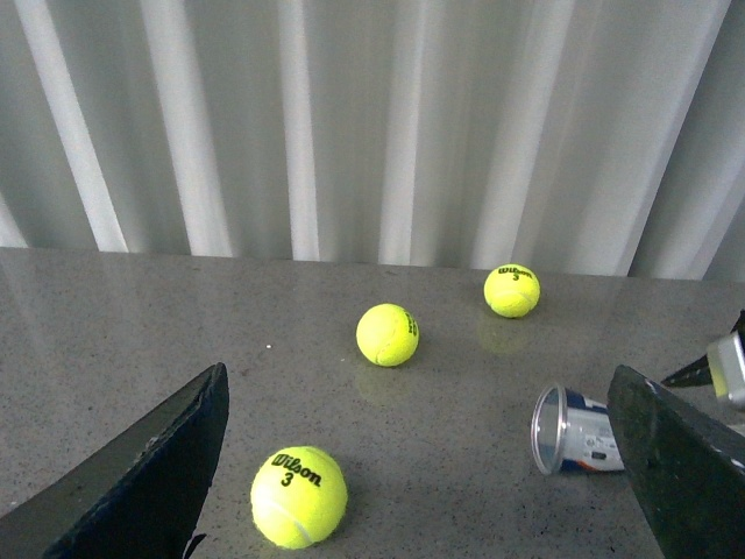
* **fingertip-to-Wilson ball @ (298, 489) distance:** 24.6 cm
